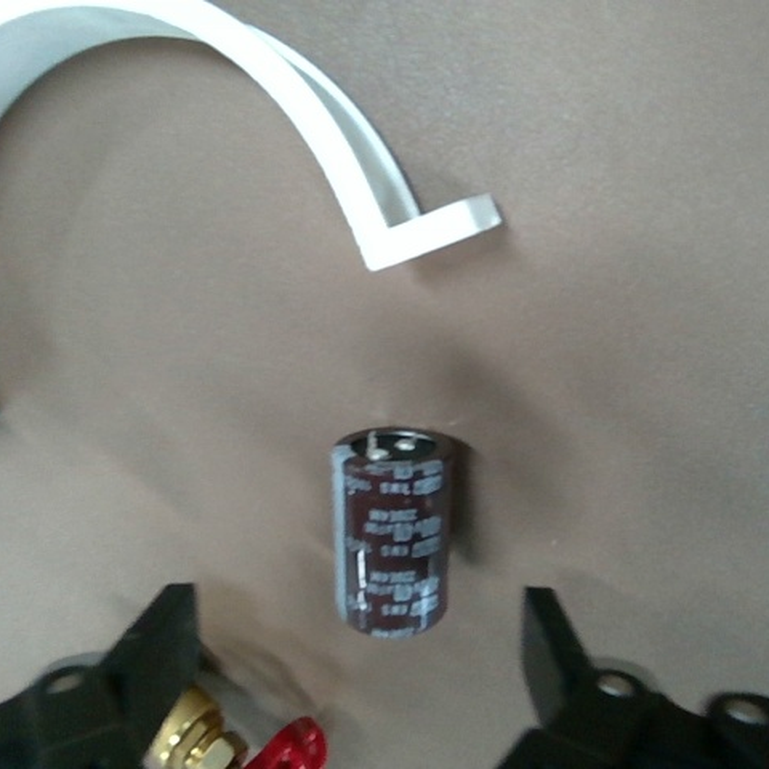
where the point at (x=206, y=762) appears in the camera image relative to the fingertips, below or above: Below
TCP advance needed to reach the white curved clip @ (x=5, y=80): 1.2 cm
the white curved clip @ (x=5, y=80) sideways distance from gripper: Left by 9.4 cm
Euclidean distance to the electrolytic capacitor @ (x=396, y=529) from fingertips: 3.5 cm
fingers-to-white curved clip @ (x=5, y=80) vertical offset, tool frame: Up by 14.4 cm
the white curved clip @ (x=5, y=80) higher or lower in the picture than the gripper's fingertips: Higher
